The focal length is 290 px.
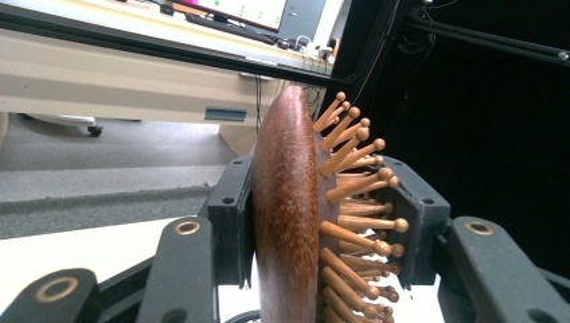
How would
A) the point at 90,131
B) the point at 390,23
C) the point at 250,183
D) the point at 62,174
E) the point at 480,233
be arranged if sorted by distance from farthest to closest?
the point at 90,131, the point at 62,174, the point at 390,23, the point at 250,183, the point at 480,233

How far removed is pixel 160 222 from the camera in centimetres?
38.4

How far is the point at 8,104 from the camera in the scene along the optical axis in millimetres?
1012

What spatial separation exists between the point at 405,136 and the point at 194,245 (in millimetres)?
1437

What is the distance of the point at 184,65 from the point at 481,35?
1.127 meters

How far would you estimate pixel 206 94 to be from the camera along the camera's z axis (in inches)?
52.77

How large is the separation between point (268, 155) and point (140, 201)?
1.380 metres

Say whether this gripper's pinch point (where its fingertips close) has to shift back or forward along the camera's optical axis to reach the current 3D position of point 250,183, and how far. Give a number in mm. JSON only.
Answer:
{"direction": "back", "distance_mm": 20}

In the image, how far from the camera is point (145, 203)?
1284 millimetres

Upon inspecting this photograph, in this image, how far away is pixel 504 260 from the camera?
0.060 metres

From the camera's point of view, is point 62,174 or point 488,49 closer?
point 488,49

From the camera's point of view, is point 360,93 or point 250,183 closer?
point 250,183

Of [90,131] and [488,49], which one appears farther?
[90,131]

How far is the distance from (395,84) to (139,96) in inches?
44.72

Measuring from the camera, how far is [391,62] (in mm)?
1309

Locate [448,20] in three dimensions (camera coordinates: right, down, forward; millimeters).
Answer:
(650, -562, 1156)

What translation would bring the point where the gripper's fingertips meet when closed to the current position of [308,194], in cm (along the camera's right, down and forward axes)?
(-0.4, 0.1, -4.1)

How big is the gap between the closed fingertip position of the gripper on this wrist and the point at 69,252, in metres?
0.322

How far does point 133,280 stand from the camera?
66mm

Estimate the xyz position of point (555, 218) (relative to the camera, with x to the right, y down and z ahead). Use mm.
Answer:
(859, 182, 922)

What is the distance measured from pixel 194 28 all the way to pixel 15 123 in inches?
44.86

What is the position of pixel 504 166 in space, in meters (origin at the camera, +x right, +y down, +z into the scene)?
(0.781, 0.017, 1.032)

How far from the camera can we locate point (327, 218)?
87 mm

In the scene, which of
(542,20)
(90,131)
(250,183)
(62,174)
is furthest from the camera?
(90,131)

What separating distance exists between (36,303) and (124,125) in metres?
2.028

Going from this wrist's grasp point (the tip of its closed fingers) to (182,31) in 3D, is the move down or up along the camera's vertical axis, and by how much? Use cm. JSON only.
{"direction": "up", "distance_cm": 50.9}

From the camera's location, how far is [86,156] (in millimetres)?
1439
